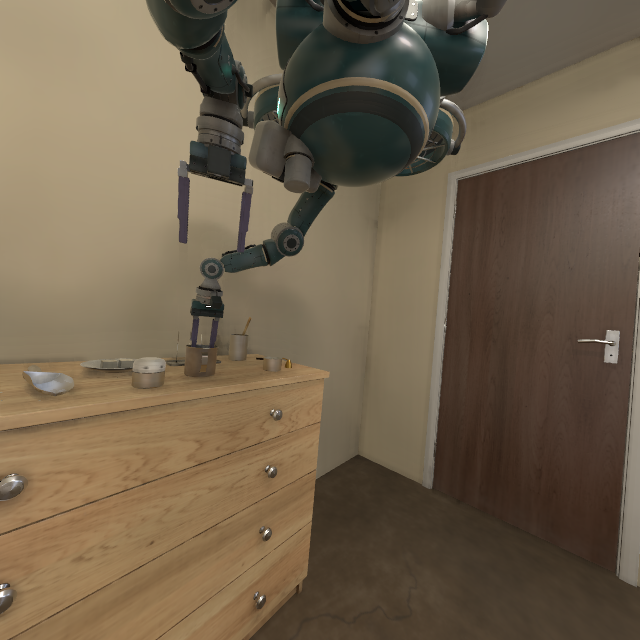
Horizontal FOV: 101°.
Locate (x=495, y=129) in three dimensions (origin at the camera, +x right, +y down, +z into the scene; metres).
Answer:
(1.054, -1.144, 1.559)

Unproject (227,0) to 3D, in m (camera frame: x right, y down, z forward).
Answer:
(-0.075, -0.260, 0.211)

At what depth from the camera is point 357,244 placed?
1.848 m

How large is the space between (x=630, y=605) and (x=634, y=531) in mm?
267

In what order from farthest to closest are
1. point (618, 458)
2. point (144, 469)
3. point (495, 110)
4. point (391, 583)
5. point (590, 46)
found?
point (495, 110), point (590, 46), point (618, 458), point (391, 583), point (144, 469)

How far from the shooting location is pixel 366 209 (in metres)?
1.909

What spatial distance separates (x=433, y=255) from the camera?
174.8 centimetres

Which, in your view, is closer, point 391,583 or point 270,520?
point 270,520

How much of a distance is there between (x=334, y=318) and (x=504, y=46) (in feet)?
5.370

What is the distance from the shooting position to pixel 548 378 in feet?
4.374

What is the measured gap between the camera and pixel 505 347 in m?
1.459

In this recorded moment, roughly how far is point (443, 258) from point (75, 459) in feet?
6.108

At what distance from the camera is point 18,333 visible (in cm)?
68.4

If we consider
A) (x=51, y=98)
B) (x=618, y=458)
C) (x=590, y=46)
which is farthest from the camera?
(x=590, y=46)

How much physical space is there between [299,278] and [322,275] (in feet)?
0.649

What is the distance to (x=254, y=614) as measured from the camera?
77.3 centimetres

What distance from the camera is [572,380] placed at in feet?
4.185

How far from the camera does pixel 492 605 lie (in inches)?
38.23

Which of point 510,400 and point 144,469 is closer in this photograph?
point 144,469

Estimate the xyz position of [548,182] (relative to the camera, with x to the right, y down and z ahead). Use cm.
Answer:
(121.8, -73.3, 138.4)

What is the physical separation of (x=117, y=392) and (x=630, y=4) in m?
2.340

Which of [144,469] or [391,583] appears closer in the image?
[144,469]

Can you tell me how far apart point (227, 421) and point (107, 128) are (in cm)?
94.9
